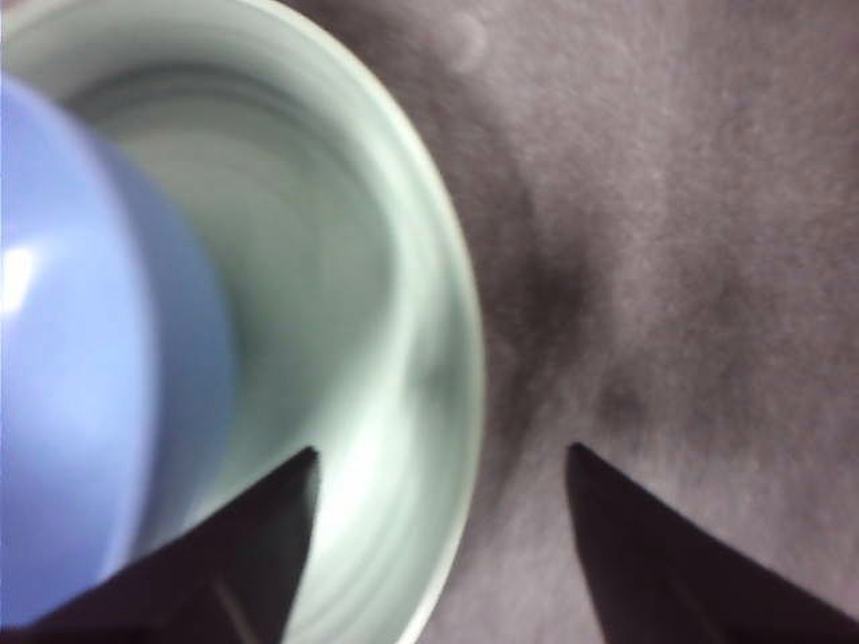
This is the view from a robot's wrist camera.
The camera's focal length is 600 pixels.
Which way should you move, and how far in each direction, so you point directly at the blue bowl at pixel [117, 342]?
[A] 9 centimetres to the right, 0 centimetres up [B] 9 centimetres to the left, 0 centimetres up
B

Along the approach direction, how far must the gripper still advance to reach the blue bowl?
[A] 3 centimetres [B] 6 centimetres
B

